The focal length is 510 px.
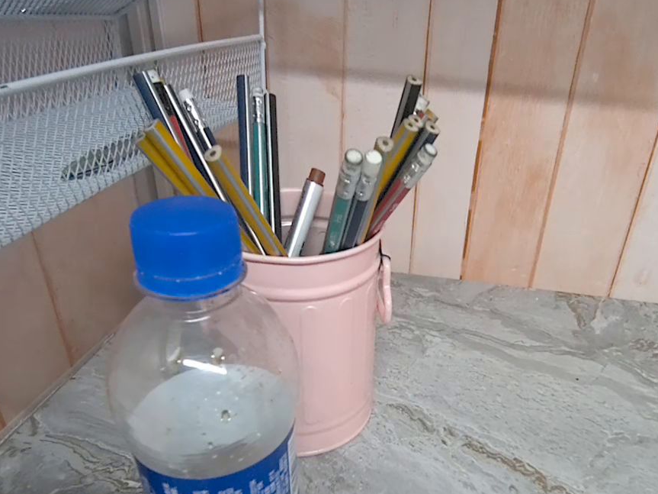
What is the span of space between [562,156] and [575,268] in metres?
0.095

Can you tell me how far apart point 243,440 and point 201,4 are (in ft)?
1.333

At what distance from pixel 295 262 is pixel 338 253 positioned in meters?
0.020

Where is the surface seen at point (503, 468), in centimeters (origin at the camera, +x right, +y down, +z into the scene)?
(9.7, 11.5, 26.3)

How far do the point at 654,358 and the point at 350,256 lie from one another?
26.6cm

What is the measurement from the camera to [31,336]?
15.44 inches

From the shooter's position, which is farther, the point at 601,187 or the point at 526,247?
the point at 526,247

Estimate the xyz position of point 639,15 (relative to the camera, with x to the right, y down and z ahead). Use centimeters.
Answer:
(22.9, -15.6, 38.9)

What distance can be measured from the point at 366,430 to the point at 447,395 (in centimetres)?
6.1

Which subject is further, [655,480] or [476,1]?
[476,1]

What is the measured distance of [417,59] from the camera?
43.9 centimetres

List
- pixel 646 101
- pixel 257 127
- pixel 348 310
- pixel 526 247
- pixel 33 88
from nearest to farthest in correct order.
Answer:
pixel 33 88
pixel 348 310
pixel 257 127
pixel 646 101
pixel 526 247

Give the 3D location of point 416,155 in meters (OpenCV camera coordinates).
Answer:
(0.038, -0.034, 0.222)

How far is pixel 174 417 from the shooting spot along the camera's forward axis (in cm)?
14.6

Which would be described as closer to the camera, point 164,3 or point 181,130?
point 181,130

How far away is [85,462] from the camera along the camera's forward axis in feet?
0.906

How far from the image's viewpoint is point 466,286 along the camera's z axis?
0.452 m

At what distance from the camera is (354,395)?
0.911ft

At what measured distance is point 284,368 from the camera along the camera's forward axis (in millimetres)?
162

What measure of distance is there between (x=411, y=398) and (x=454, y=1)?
0.287m

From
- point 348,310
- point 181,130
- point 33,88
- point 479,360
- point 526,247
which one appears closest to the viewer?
point 33,88

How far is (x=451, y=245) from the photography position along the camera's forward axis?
477 millimetres

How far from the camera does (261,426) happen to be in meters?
0.155
